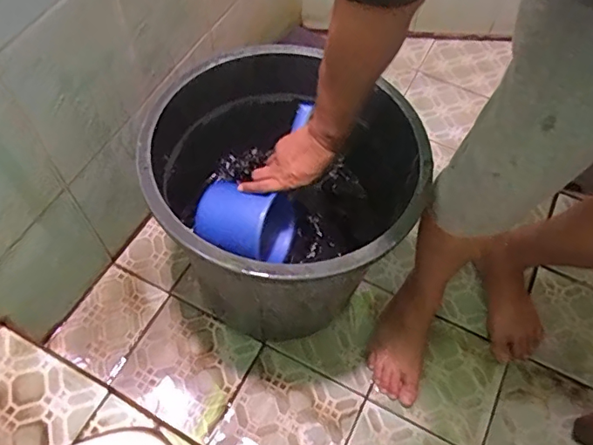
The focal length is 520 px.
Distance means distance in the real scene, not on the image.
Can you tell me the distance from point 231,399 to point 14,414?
12.87 inches

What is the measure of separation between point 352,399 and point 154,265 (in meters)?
0.45

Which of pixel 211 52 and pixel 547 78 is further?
pixel 211 52

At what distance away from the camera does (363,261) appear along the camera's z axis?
614 mm

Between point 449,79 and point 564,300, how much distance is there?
0.66 meters

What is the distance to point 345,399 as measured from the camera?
0.90 m

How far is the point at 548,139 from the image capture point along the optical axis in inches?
20.09

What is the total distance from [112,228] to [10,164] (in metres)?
0.32

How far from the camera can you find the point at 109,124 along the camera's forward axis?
815 millimetres

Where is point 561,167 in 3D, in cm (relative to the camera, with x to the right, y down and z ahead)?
(27.0, -5.6, 52.7)

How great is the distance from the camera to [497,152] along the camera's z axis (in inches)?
21.55

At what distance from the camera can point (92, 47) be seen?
2.300ft

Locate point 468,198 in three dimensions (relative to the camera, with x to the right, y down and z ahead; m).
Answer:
(0.193, -0.027, 0.578)

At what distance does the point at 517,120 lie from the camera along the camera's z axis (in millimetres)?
529

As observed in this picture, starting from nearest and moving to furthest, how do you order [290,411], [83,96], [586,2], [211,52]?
[586,2] → [83,96] → [290,411] → [211,52]

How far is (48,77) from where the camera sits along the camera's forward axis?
640mm

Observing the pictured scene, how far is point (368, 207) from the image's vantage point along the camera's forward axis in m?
0.90

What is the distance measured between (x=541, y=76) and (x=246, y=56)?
1.423ft

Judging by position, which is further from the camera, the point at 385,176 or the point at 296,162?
the point at 385,176

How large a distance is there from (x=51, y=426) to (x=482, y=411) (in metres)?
0.69

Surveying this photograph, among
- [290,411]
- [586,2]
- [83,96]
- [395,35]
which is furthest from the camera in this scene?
[290,411]

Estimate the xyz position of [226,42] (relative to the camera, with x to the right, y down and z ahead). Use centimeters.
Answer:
(-14.6, -37.3, 106.9)

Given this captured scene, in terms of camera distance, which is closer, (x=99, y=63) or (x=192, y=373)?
(x=99, y=63)
